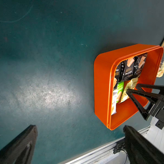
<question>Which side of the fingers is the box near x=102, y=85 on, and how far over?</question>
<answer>right 5 cm</answer>
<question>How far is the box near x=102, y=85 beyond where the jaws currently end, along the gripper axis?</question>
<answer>approximately 11 cm</answer>
